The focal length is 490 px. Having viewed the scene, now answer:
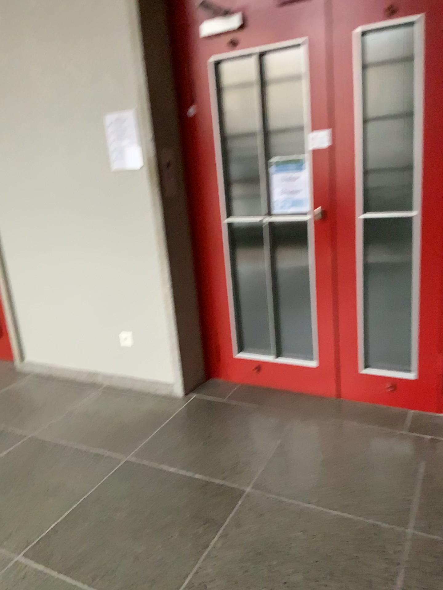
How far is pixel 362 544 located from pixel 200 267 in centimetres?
179

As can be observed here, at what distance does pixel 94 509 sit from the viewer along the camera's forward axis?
212 centimetres

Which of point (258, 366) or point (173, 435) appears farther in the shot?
point (258, 366)

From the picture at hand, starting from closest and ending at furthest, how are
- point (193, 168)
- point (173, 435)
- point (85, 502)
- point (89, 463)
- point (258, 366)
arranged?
point (85, 502)
point (89, 463)
point (173, 435)
point (193, 168)
point (258, 366)

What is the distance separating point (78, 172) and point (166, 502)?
196 centimetres

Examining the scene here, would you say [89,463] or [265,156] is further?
[265,156]

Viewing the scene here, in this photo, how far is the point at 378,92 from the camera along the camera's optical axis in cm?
460

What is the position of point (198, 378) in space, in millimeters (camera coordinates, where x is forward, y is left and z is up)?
(3236, 146, -592)

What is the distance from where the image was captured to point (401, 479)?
6.98 ft

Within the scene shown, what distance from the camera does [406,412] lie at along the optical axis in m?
2.66

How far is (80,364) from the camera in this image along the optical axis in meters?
3.44

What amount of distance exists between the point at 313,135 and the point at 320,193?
297 millimetres

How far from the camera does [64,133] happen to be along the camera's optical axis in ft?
9.74

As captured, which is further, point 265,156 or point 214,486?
point 265,156

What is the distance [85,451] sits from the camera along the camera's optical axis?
8.42 ft

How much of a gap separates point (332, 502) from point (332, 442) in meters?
0.44

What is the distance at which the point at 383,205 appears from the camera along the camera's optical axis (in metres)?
4.69

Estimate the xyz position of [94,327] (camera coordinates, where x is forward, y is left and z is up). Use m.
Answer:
(3.29, 0.85, -0.26)

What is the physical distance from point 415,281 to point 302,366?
2.76 feet

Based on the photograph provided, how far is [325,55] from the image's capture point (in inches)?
94.7

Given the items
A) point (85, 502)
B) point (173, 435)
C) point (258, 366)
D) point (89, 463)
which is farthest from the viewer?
point (258, 366)

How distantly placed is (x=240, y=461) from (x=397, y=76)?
385 centimetres

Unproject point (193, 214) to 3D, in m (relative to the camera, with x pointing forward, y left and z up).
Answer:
(2.99, 0.16, 0.45)
